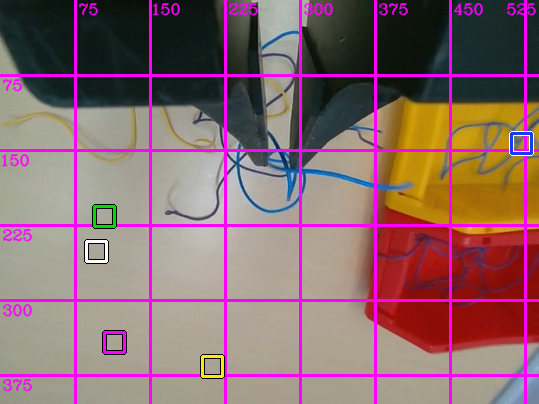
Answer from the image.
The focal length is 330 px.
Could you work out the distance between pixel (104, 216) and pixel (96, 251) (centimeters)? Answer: 3.6 cm
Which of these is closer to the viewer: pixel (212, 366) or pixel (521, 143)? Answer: pixel (521, 143)
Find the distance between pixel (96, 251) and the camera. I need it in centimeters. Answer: 29.4 cm
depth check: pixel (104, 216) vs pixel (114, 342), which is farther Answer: pixel (114, 342)
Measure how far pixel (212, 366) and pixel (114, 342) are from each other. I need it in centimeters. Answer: 10.8 cm
